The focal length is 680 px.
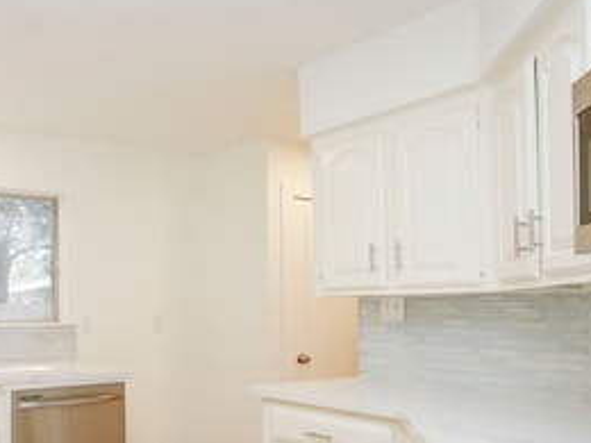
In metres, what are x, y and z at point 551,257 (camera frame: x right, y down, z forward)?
(0.66, 0.11, 2.04)

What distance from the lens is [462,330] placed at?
2.93 metres

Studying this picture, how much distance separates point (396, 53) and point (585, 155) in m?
1.33

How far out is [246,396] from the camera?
173 inches

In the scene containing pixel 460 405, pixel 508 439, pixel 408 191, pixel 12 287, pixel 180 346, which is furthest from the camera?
pixel 180 346

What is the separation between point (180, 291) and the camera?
15.7ft

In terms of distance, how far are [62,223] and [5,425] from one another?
148 cm

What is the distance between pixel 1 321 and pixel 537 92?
3084 millimetres

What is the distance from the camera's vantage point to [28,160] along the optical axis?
4.01 metres

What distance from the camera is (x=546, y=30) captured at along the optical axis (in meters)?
2.17

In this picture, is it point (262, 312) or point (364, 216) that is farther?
point (262, 312)

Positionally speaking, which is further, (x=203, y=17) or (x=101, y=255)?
(x=101, y=255)

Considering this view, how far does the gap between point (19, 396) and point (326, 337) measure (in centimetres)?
214

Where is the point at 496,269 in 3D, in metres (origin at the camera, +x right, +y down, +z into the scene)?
(0.65, 0.18, 2.53)

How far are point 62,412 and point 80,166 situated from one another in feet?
5.55

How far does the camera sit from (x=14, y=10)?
2.43 metres

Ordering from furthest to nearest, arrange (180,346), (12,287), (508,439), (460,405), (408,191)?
(180,346), (12,287), (408,191), (460,405), (508,439)

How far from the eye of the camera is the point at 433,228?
2.75 meters

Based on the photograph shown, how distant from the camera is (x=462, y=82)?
269cm

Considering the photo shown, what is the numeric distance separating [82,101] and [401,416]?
2.30 m

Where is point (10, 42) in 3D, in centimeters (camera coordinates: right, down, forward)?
(-116, -74, 269)

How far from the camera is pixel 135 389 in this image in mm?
4385
